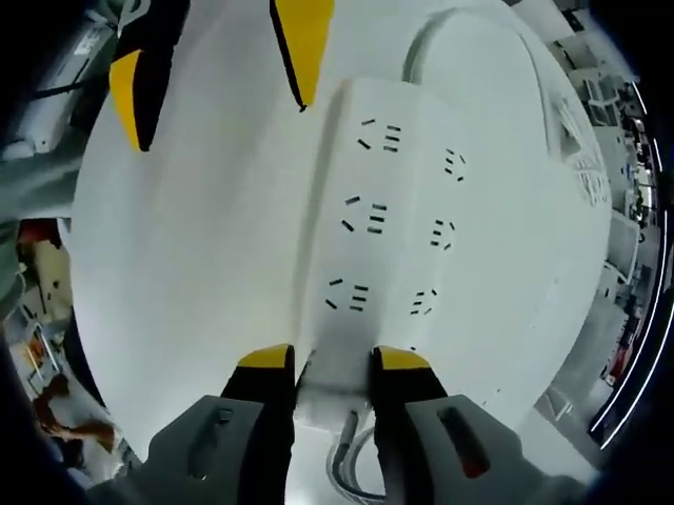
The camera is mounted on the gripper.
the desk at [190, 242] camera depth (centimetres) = 13.0
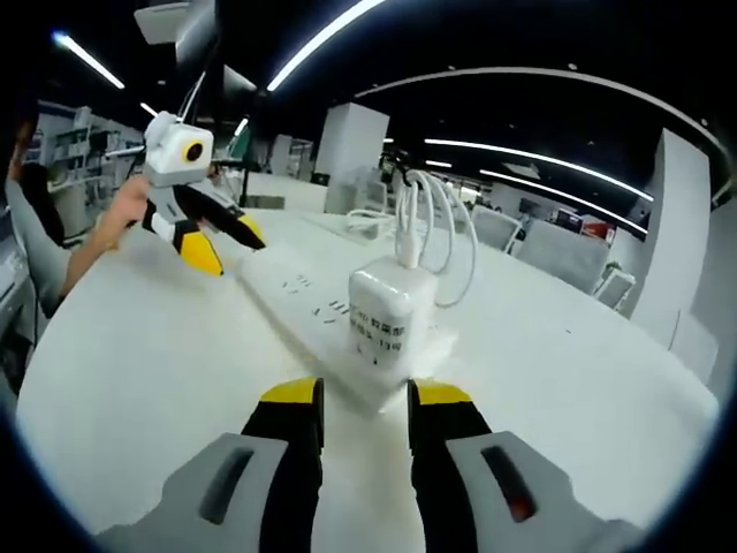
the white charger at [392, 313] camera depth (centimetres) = 10.8
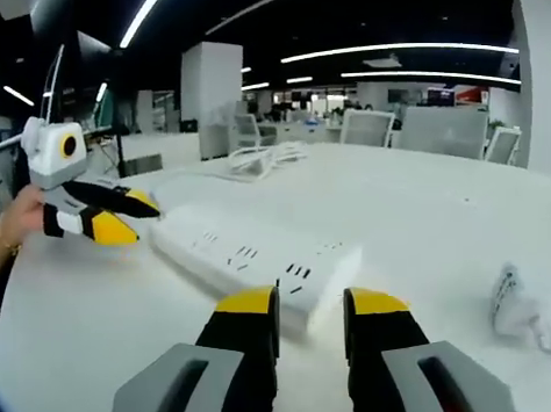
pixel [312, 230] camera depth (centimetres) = 28.8
